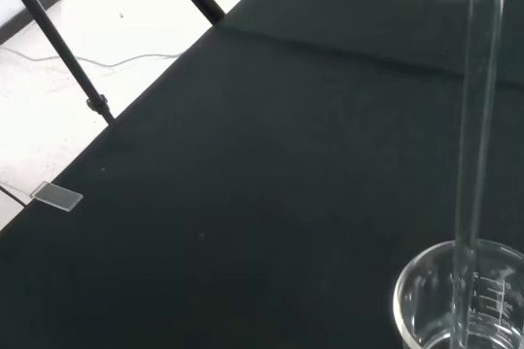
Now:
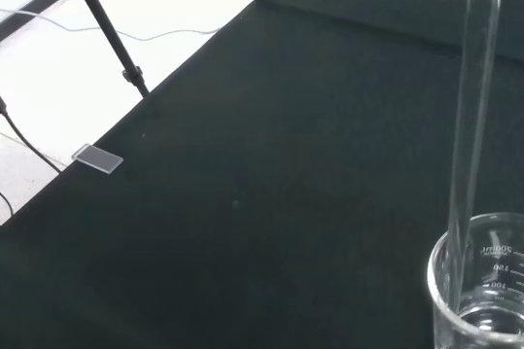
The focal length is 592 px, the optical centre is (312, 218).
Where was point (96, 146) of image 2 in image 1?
[55, 183]
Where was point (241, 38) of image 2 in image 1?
[200, 65]
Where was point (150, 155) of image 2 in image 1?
[110, 190]
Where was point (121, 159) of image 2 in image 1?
[80, 196]
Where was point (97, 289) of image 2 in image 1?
[58, 335]
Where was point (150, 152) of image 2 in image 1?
[110, 187]
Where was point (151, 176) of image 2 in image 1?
[112, 212]
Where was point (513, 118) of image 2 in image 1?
[476, 134]
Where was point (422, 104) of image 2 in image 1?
[385, 125]
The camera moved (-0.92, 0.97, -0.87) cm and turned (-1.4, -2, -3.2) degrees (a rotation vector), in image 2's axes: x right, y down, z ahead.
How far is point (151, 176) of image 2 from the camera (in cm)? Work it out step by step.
Same point in image 1: (112, 212)
Lens distortion: small
With the camera's turn undone = (112, 212) rotated by (1.4, 2, 3.2) degrees = (136, 187)
Disparity in x = 136 - 151 = -15 px
Pixels from centre = 136 - 312 = -176 px
Depth = (focal length * move right - pixels from centre * move ahead) / disparity = (592 * (-0.92) - (-176) * (-0.87)) / (-15) = (-544.64 - 153.12) / (-15) = -697.76 / (-15) = 46.5 cm
